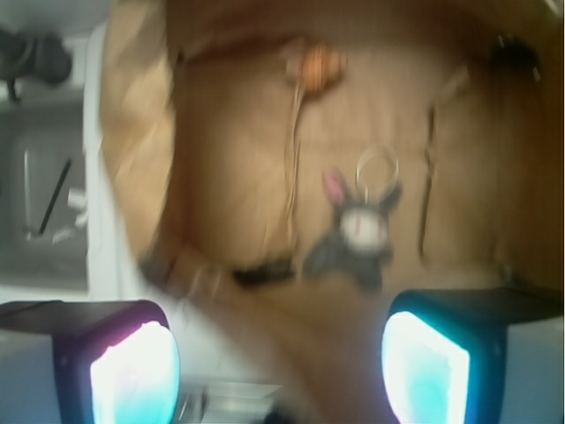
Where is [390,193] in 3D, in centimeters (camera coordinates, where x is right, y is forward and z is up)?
(8.8, 20.8, 1.7)

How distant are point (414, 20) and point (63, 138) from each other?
0.306 m

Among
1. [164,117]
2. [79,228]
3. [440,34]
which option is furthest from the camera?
[79,228]

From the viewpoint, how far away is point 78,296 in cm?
25.6

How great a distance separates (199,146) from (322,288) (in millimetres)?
139

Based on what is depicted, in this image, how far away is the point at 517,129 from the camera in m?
0.186

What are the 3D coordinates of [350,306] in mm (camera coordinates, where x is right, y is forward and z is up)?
(59, 210, -65)

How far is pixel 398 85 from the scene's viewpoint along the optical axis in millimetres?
204

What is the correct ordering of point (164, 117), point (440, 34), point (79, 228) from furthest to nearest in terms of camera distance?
point (79, 228)
point (440, 34)
point (164, 117)

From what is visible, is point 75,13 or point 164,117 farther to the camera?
point 75,13

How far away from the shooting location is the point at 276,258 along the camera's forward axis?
0.701 ft

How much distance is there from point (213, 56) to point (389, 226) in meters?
0.180

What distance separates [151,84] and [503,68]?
0.743 feet

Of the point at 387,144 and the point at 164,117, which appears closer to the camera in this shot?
the point at 164,117

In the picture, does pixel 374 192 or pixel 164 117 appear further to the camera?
pixel 374 192

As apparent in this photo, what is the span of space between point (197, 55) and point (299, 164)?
4.36 inches

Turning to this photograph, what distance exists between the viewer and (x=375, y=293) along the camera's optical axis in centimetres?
20.9

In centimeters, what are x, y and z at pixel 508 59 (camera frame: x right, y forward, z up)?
(16.3, 17.9, 10.6)

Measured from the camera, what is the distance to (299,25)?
195mm

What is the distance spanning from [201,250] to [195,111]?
105 mm

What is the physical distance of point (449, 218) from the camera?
0.205m

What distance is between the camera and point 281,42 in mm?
201

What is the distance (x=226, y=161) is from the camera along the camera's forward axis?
0.713ft
